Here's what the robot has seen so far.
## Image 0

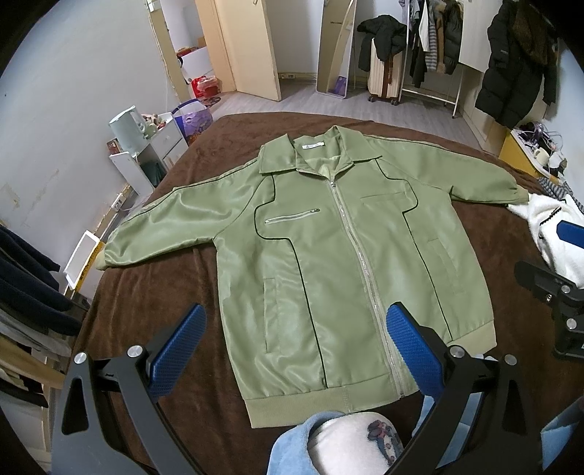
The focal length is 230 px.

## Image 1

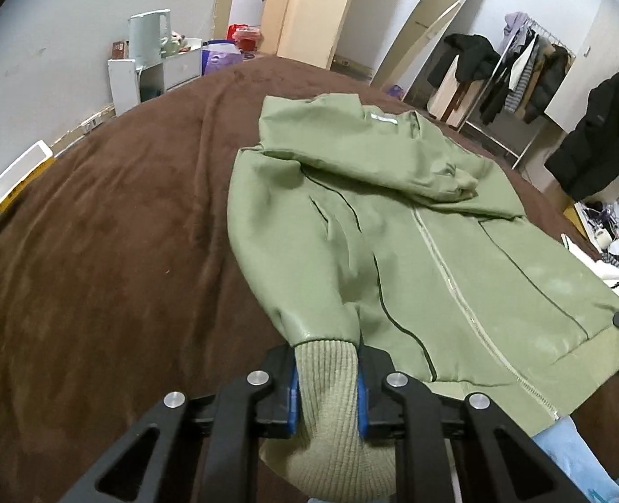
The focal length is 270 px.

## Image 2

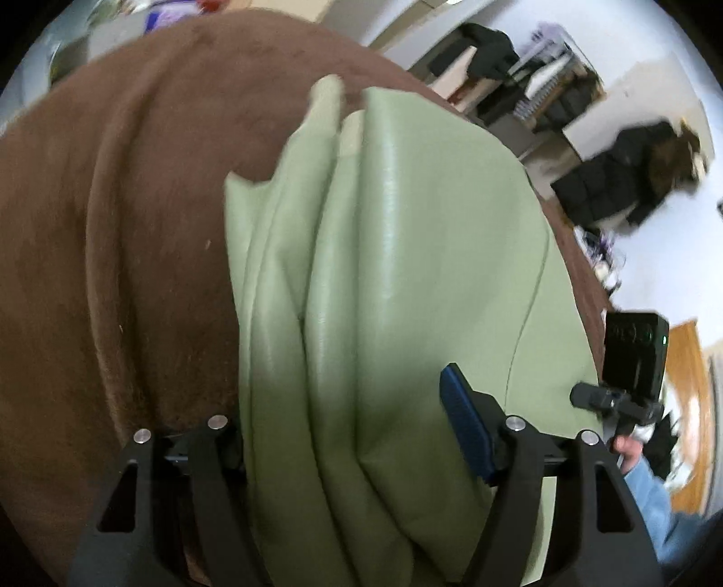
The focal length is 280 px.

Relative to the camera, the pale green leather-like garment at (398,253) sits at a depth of 98 mm.
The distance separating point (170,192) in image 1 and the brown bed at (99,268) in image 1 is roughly 128 mm.
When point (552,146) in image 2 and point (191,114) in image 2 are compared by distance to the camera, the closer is point (191,114) in image 2.
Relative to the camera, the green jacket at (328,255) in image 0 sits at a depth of 411 mm.
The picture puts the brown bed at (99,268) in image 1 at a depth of 225 mm.
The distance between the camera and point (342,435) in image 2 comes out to 86 mm.
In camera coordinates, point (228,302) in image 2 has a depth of 95 mm.
